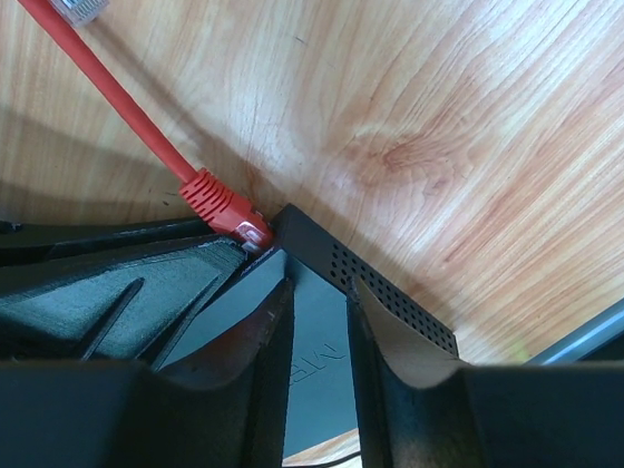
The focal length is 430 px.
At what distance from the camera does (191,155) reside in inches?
5.94

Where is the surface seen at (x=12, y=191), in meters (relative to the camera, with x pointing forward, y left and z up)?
(0.169, 0.116, 0.017)

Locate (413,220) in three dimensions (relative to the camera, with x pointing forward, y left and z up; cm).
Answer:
(15.9, -3.8, 0.5)

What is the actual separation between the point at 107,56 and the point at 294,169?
6.8 cm

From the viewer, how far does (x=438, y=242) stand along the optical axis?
0.537 feet

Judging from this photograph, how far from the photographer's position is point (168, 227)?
0.504 feet

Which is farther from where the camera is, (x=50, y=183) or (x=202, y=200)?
(x=50, y=183)

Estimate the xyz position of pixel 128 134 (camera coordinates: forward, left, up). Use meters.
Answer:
(0.148, 0.063, 0.034)

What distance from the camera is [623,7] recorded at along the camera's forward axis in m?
0.109

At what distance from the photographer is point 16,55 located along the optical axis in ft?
0.442

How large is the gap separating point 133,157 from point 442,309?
138 mm

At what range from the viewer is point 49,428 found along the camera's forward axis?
0.102 ft

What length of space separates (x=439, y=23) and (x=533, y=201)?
0.070 meters

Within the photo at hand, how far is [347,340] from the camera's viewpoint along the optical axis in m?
0.166

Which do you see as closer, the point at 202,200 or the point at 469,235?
the point at 202,200

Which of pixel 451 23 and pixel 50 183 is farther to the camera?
pixel 50 183

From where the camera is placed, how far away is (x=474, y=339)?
0.197 m

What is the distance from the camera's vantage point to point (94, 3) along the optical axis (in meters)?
0.120

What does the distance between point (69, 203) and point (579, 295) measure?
0.685 ft

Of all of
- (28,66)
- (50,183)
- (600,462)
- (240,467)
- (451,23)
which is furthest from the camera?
(50,183)

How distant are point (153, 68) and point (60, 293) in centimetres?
7.6

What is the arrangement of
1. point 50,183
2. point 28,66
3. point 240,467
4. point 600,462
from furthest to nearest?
point 50,183
point 28,66
point 240,467
point 600,462

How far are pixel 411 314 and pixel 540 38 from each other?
107 millimetres
